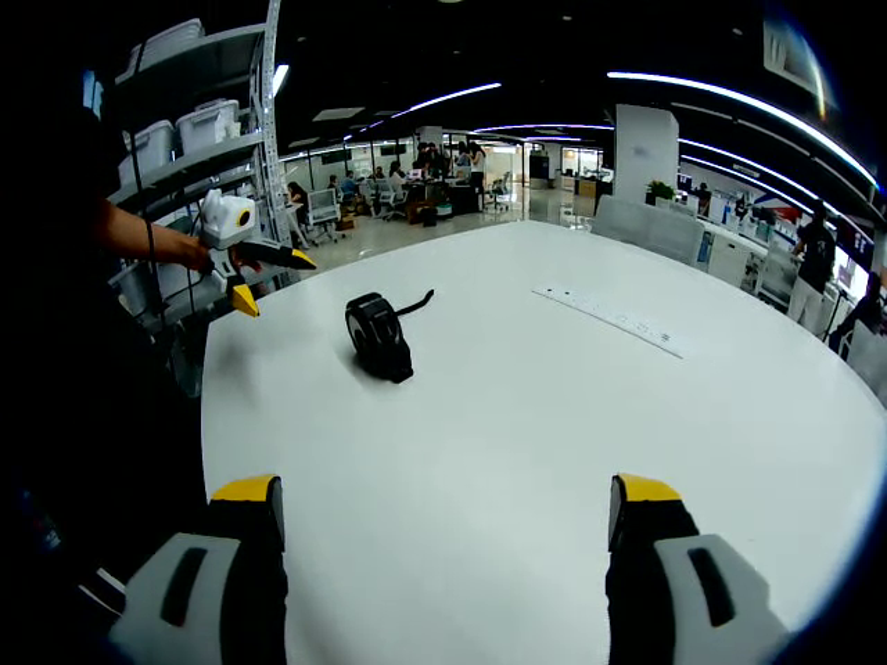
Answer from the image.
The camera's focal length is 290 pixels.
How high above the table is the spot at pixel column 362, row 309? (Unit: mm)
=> 80
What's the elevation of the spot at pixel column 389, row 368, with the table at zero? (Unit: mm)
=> 15
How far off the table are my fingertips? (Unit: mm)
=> 102
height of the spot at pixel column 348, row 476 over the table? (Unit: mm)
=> 0
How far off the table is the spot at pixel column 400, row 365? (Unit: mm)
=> 17
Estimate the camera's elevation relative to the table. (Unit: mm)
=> 224
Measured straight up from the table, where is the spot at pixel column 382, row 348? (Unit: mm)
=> 41
